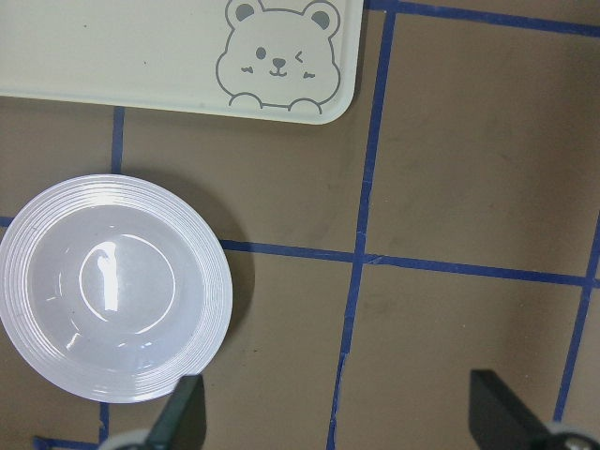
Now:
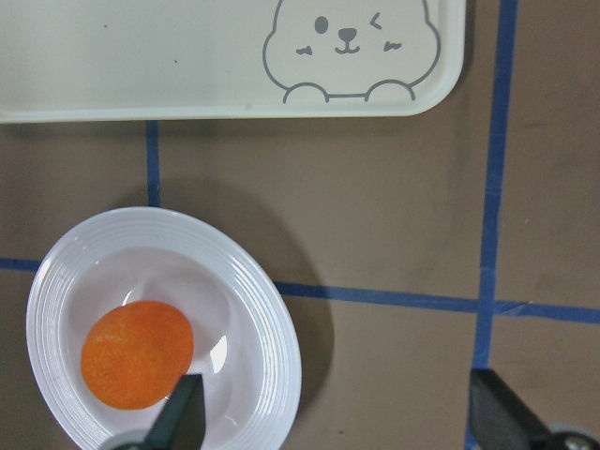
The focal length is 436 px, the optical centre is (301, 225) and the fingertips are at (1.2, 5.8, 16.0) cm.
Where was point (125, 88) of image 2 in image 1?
[99, 78]
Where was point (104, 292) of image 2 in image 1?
[72, 243]
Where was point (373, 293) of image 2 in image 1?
[284, 248]
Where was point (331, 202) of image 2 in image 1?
[258, 181]
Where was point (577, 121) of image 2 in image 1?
[420, 139]
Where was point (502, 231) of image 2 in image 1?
[371, 207]
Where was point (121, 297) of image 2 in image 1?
[86, 248]
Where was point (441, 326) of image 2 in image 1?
[329, 271]
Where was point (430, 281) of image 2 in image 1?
[324, 240]
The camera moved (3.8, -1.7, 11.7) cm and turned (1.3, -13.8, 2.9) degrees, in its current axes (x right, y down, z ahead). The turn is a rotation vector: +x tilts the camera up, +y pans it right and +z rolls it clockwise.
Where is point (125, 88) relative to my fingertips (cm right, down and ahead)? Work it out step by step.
Match in image 1: (99, 78)
Lens distortion: small
With the camera's turn undone = (99, 78) rotated by (-1.3, 13.8, -2.9) degrees = (211, 107)
Parallax in x = 211 - 125 = 86 px
Pixels from centre = 211 - 301 = -90 px
Depth = (focal length * move right - pixels from centre * move ahead) / parallax = (436 * 3.8 - (-90) * 11.7) / 86 = (1656.8 - (-1053)) / 86 = 2709.8 / 86 = 31.5 cm
Right of the camera = (x - centre x) * depth / focal length = (125 - 301) * 31.5 / 436 = -12.7 cm
Down from the camera = (y - centre y) * depth / focal length = (88 - 225) * 31.5 / 436 = -9.9 cm
Offset = (right, down, depth) - fingertips = (-12.7, -9.9, 31.5) - (1.2, 5.8, 16.0) = (-13.9, -15.7, 15.5) cm
Would closing now pinch that exact spot? no
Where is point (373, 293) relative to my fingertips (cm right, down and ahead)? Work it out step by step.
Match in image 1: (284, 248)
Lens distortion: small
With the camera's turn undone = (284, 248) rotated by (-1.3, 13.8, -2.9) degrees = (392, 257)
Parallax in y = 257 - 293 = -36 px
Pixels from centre = 257 - 225 = 32 px
Depth = (focal length * move down - pixels from centre * move ahead) / parallax = (436 * (-1.7) - 32 * 11.7) / (-36) = (-741.2 - 374.4) / (-36) = -1115.6 / (-36) = 31.0 cm
Right of the camera = (x - centre x) * depth / focal length = (373 - 301) * 31.0 / 436 = 5.1 cm
Down from the camera = (y - centre y) * depth / focal length = (293 - 225) * 31.0 / 436 = 4.8 cm
Offset = (right, down, depth) - fingertips = (5.1, 4.8, 31.0) - (1.2, 5.8, 16.0) = (3.9, -1.0, 15.0) cm
Would closing now pinch that exact spot? no
